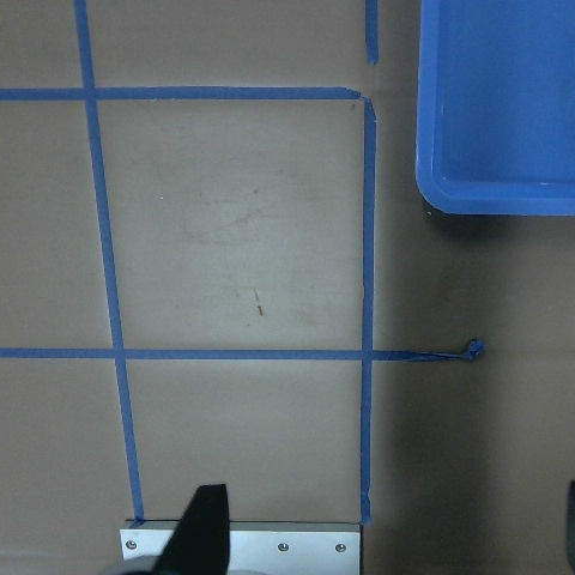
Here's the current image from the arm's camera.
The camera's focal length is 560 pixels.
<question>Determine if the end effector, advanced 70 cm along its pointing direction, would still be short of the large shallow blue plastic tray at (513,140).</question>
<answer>no</answer>
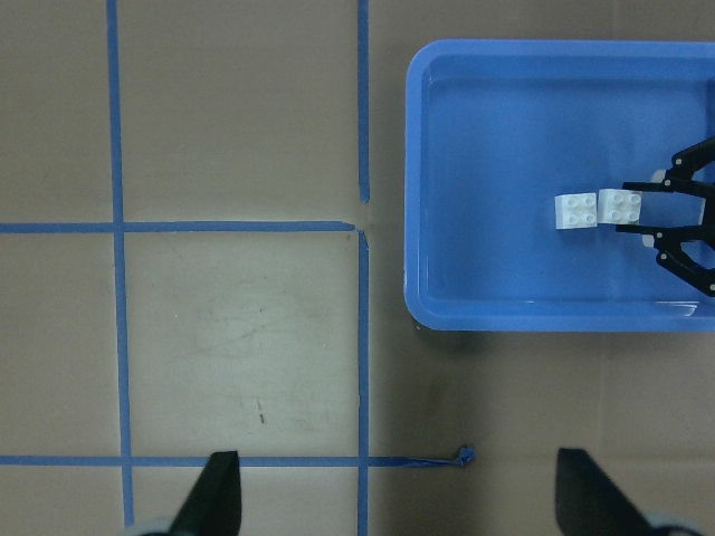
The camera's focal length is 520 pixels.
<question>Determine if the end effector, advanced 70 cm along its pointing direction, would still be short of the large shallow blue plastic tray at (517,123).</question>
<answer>no</answer>
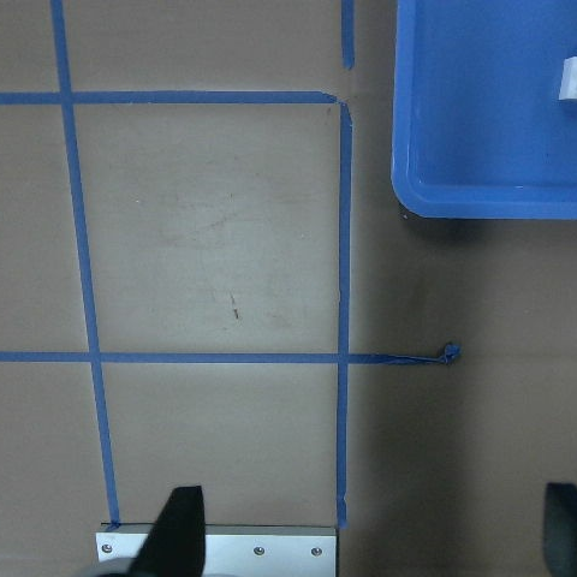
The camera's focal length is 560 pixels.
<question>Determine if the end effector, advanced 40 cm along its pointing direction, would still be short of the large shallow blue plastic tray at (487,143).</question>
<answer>no</answer>
